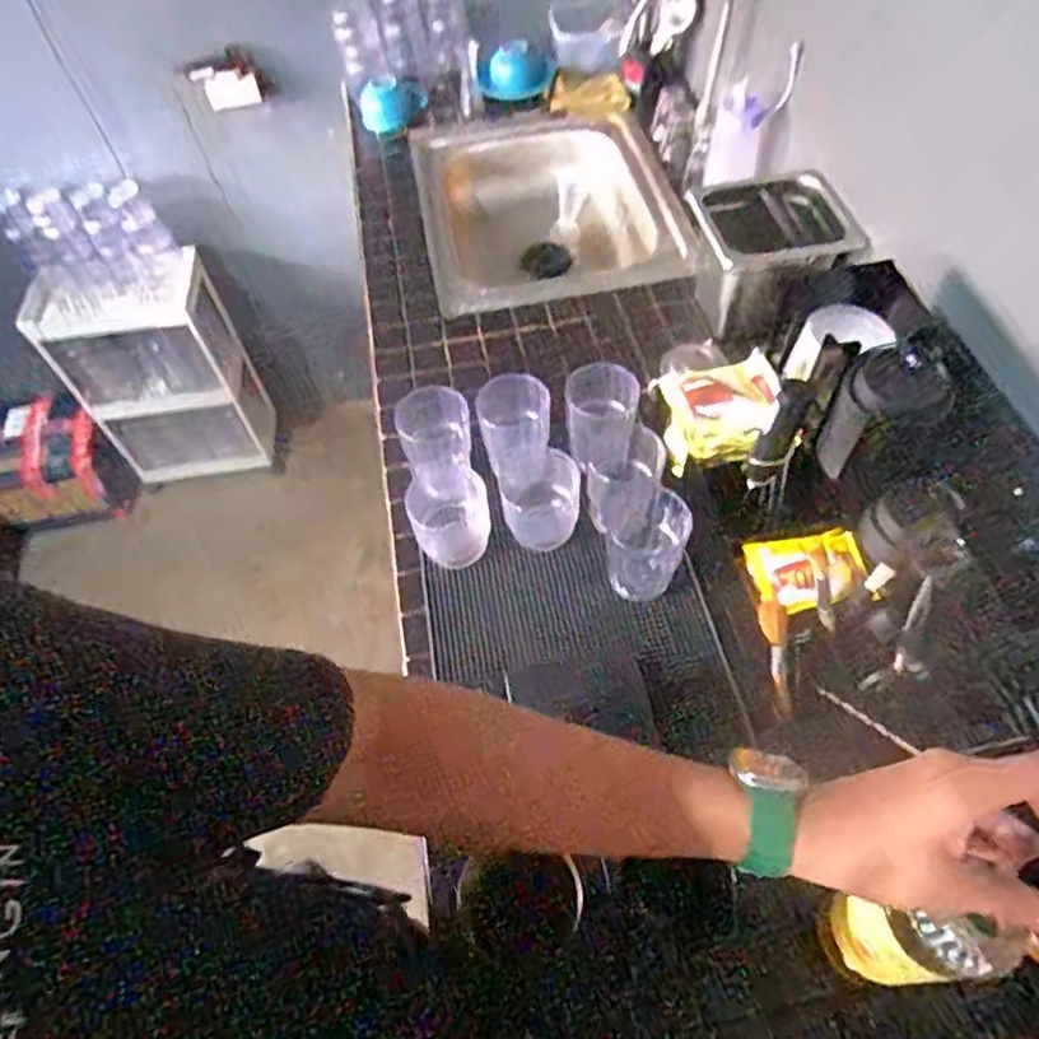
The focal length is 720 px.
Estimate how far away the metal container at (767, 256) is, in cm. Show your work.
Edges: (694, 294), (838, 193)
Real span ≈ 22.9 cm
Apparent span = √((838 - 694)² + (294 - 193)²) = 176 px
Depth = focal length × real span / apparent span = 720 × 22.9 / 176 = 93.7 cm
